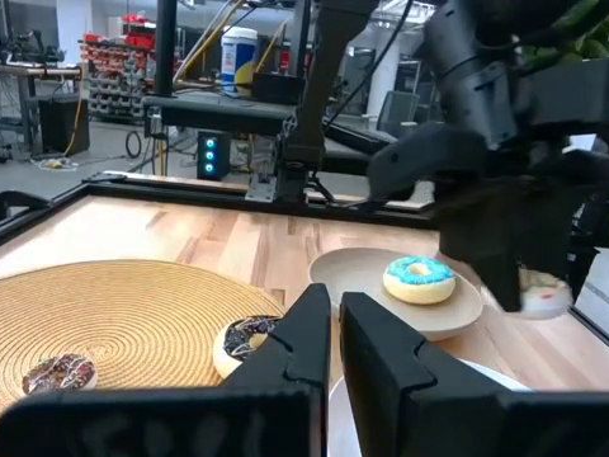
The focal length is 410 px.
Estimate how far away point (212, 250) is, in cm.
64.3
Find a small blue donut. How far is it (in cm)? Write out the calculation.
Pixel: (397, 271)
Opposite edges: (387, 271), (451, 271)
Size in the image = 451 - 387 = 64 px
Real size ≈ 7.8 cm
Distance = focal length · real size / size in the image = 410 · 7.8 / 64 = 50.0 cm
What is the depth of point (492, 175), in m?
0.232
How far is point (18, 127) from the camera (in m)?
4.226
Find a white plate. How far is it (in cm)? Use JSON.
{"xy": [339, 404], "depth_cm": 32.3}
